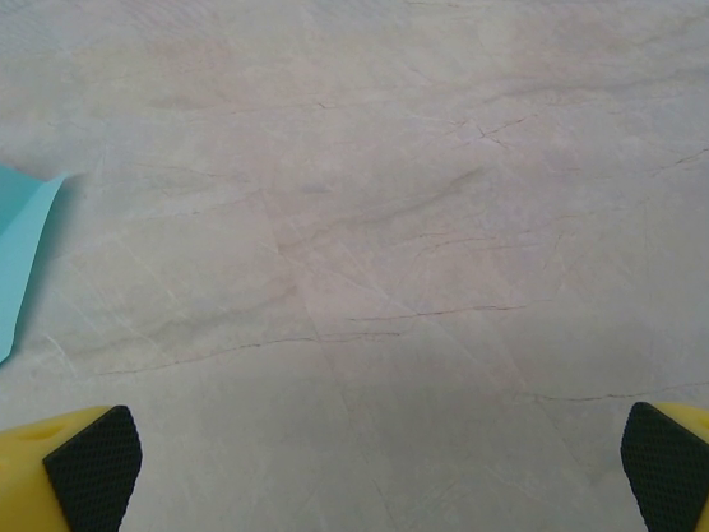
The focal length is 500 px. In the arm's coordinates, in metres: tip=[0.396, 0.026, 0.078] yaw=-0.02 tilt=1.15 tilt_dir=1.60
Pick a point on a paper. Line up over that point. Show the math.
Paper: at (12, 202)
Where the gripper would land: (408, 509)
Gap right in the picture ≈ -0.184 m
Gap up in the picture ≈ 0.134 m
Picture right, in the arm's axes = (cos(yaw), sin(yaw)) = (cos(-0.02), sin(-0.02)) = (1.000, -0.020)
Picture up, in the arm's axes = (-sin(yaw), cos(yaw)) = (0.020, 1.000)
Move = gap right × picture right + gap up × picture up = -0.184 × (1.000, -0.020) + 0.134 × (0.020, 1.000) = (-0.181, 0.138) m
Goal = tip + move = (0.396, 0.026) + (-0.181, 0.138) = (0.215, 0.164) m
Length of the move = √((-0.181)² + 0.138²) = 0.228 m
Lined up already (within 0.02 m)? 0.228 ≥ 0.02, so no
